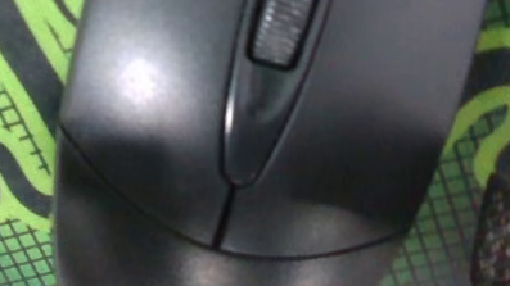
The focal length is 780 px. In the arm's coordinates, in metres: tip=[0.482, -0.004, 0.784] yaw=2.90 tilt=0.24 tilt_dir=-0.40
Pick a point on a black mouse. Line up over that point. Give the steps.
Black mouse: pixel (161, 53)
Spot straight below the gripper: (166, 235)
Gap right in the picture ≈ -0.003 m
Gap up in the picture ≈ 0.028 m
Picture right, in the arm's axes = (cos(yaw), sin(yaw)) = (cos(2.90), sin(2.90)) = (-0.971, 0.239)
Picture up, in the arm's axes = (-sin(yaw), cos(yaw)) = (-0.239, -0.971)
Move = gap right × picture right + gap up × picture up = -0.003 × (-0.971, 0.239) + 0.028 × (-0.239, -0.971) = (-0.004, -0.028) m
Goal = tip + move = (0.482, -0.004) + (-0.004, -0.028) = (0.478, -0.032) m
Distance to move = √((-0.004)² + (-0.028)²) = 0.028 m
Already lined up (within 0.02 m)? 0.028 ≥ 0.02, so no
